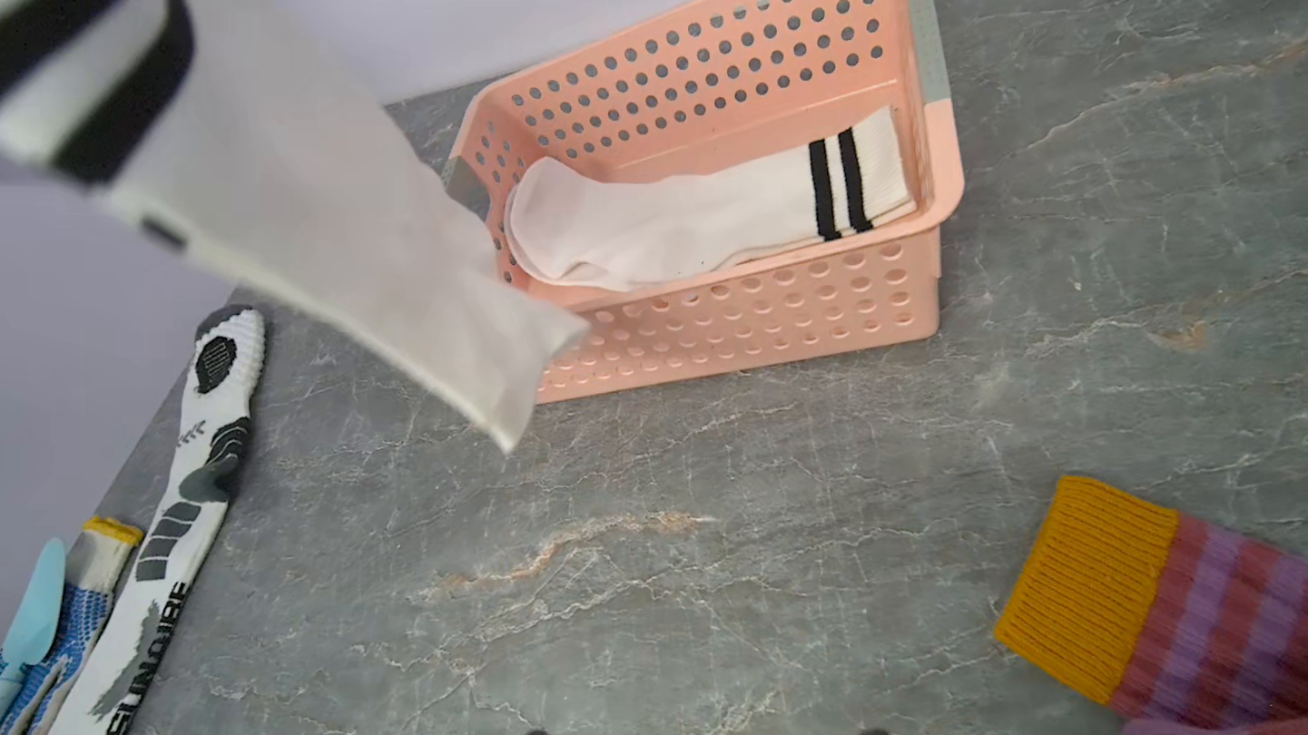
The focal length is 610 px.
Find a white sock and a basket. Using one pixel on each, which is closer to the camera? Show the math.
White sock: at (117, 674), depth: about 41.3 cm
Basket: at (807, 46), depth: about 35.9 cm
Compare the depths: 35.9 < 41.3
Closer: basket
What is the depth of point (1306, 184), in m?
0.27
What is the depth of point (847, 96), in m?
0.38
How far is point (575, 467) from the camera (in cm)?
35.2
